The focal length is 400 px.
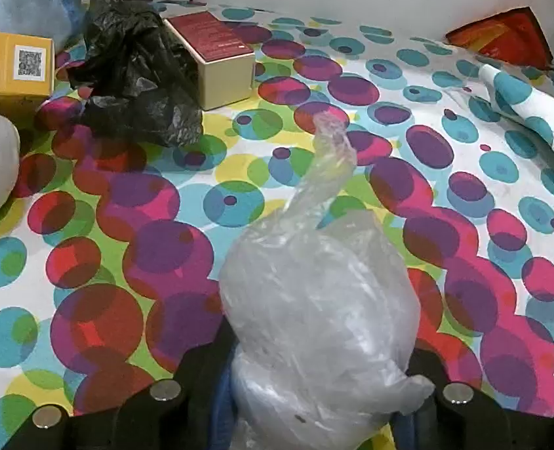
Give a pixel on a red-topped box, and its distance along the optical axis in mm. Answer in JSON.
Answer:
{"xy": [217, 60], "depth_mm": 176}

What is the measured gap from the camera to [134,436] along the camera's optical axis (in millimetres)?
64

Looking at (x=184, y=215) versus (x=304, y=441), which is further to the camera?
(x=184, y=215)

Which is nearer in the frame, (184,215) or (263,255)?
(263,255)

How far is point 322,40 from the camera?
251 mm

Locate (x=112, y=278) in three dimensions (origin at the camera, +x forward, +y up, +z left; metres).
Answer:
(0.136, -0.019, 0.059)

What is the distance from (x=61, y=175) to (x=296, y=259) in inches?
5.30

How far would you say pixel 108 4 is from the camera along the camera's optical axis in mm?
193

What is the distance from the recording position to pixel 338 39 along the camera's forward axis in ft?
0.83

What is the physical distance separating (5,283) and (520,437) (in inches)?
6.66

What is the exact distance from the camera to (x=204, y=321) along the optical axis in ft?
0.42

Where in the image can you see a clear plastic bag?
[316, 332]

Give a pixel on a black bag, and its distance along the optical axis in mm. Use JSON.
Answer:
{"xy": [139, 83], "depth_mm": 168}

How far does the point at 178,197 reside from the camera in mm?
161

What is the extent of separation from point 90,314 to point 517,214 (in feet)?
0.61

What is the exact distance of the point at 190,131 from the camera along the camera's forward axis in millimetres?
157

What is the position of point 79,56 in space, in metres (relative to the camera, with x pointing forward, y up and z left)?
(0.228, 0.109, 0.133)

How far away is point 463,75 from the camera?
0.793 ft

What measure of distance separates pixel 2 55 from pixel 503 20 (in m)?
0.32

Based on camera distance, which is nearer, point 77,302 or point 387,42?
point 77,302
